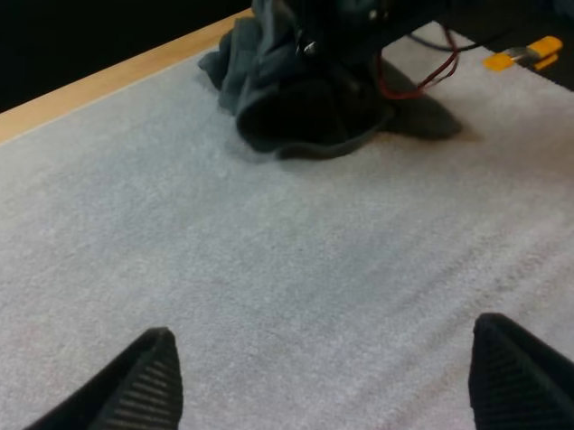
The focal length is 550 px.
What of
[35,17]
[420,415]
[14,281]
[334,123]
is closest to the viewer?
[420,415]

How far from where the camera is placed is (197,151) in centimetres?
61.4

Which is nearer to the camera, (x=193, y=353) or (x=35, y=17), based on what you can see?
(x=193, y=353)

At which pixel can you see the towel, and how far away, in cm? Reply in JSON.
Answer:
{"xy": [296, 107], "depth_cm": 60.1}

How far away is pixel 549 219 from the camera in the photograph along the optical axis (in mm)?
547

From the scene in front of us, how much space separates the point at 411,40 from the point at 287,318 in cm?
46.8

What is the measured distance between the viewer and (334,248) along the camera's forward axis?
0.525m

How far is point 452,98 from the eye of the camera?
0.676 meters

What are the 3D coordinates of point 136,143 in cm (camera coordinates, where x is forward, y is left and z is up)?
(62.2, 16.7, 8.0)

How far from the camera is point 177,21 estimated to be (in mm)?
792

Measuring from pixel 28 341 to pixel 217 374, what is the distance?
0.531ft

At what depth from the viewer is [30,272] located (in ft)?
1.671

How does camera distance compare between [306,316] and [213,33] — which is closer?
[306,316]

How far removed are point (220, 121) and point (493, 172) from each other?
12.24 inches

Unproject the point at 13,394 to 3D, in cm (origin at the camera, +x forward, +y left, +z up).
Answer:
(43.4, 21.3, -14.0)

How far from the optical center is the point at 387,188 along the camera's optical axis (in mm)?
577

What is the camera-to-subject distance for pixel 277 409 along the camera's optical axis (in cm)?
42.4

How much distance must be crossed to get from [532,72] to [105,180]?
54.2cm
